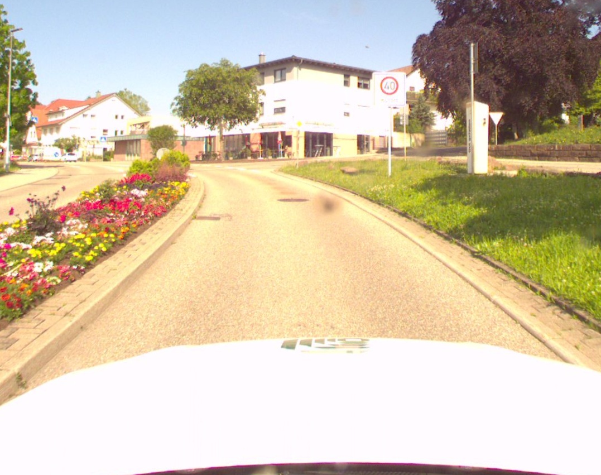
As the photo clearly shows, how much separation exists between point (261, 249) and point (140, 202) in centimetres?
415

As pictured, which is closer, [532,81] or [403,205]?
[403,205]

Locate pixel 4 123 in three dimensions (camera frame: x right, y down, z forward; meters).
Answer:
(-17.65, -6.82, 32.35)

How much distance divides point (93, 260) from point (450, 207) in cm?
565

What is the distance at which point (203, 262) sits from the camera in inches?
279

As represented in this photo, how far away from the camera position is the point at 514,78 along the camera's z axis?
34883mm

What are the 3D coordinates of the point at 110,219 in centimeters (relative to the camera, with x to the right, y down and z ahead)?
(-300, -31, 880)

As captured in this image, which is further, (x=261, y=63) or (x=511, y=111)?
(x=261, y=63)

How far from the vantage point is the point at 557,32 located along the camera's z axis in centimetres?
3124

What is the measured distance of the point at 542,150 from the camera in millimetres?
28344

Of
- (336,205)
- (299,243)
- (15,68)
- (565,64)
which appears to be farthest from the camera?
(15,68)

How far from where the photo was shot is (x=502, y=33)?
108 ft

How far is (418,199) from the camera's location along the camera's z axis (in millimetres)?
10567

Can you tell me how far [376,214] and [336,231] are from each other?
1862 mm

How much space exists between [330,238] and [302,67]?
4142 centimetres

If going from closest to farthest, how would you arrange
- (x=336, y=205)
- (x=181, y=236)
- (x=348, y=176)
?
(x=181, y=236)
(x=336, y=205)
(x=348, y=176)

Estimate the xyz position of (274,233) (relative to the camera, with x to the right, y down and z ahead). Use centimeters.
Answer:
(-40, -10, 885)

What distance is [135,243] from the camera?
7.61 m

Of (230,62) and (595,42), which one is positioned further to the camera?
(230,62)

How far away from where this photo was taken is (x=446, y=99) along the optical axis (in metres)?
33.3

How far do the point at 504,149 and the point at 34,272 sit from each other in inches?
1176

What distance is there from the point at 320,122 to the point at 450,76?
1443cm

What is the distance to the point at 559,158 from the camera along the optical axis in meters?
27.5
